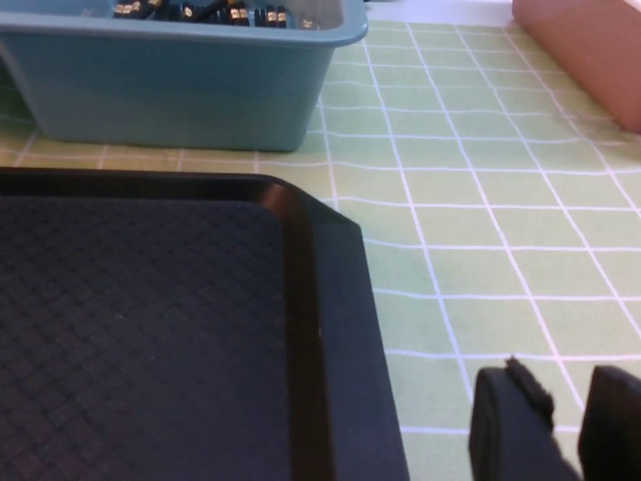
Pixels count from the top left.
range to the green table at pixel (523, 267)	324 millimeters
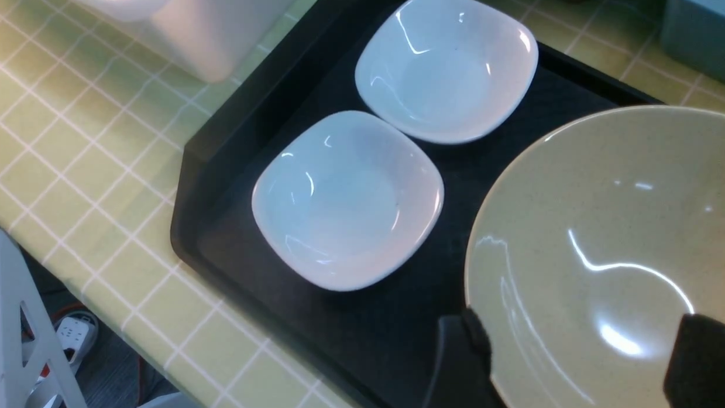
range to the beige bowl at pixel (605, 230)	341 millimeters
